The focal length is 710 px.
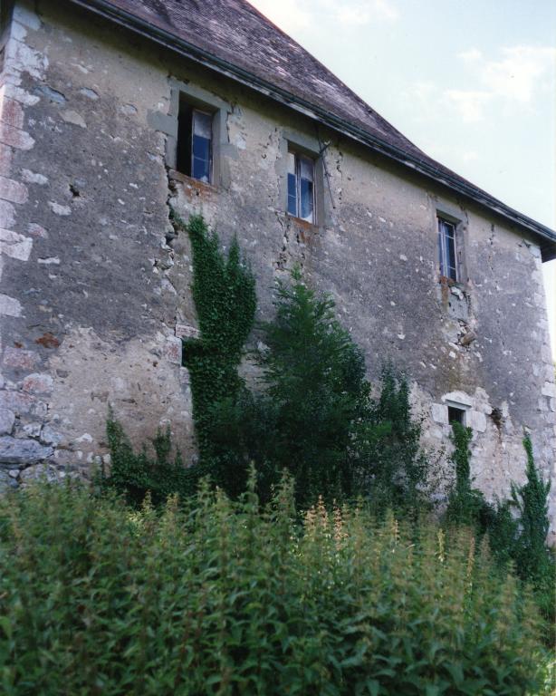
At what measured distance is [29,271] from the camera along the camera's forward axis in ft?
23.0

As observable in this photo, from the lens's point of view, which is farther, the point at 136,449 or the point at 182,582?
the point at 136,449

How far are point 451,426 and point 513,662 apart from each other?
7.01 meters

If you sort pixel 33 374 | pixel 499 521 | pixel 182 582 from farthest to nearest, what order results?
pixel 499 521 → pixel 33 374 → pixel 182 582

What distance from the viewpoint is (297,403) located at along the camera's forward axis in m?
7.70

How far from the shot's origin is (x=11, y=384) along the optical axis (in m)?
6.66

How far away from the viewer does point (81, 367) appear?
23.5 feet

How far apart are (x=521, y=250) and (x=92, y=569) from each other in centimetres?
1110

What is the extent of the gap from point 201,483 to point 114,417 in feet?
9.05

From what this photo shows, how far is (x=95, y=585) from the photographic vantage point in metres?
4.00

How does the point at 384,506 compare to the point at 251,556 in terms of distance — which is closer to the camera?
the point at 251,556

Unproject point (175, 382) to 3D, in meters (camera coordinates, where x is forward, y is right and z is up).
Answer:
(7.83, -1.13, -0.38)

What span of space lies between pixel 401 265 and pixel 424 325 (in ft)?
3.18

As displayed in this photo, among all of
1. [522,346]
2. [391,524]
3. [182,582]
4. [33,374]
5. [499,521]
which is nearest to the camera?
[182,582]

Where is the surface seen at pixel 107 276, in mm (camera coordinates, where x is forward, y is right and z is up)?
(7555, -1804, 751)

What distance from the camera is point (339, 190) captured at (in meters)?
10.3

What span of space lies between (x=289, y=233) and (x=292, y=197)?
2.31 ft

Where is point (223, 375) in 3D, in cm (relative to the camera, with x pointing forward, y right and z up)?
(817, -63, -32)

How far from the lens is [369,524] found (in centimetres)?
536

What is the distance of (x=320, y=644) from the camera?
3551mm

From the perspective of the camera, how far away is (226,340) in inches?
327

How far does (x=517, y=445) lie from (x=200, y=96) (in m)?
7.34
